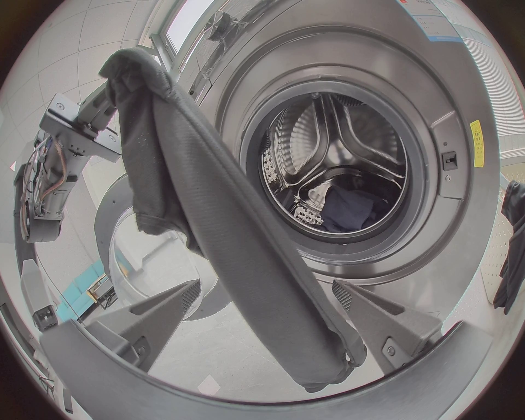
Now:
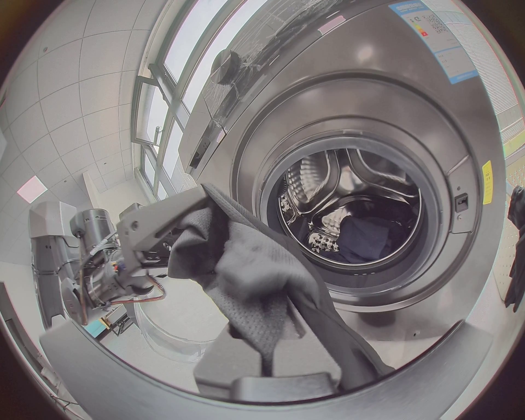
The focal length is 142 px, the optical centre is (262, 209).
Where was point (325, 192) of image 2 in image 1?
[313, 163]
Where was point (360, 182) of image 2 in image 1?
[350, 156]
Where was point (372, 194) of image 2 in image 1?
[361, 169]
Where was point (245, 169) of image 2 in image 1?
[227, 120]
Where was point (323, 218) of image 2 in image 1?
[310, 192]
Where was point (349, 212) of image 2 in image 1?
[335, 185]
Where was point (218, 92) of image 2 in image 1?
[208, 47]
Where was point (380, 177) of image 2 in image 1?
[370, 152]
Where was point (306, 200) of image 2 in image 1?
[294, 172]
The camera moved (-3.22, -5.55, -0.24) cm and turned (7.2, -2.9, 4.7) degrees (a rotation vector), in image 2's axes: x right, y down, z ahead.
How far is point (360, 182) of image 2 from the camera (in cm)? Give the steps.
Same point in image 1: (350, 156)
Lens distortion: too large to triangulate
Depth ~ 38.8 cm
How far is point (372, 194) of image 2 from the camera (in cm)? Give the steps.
Same point in image 1: (361, 169)
Lens distortion: too large to triangulate
Depth ~ 38.6 cm
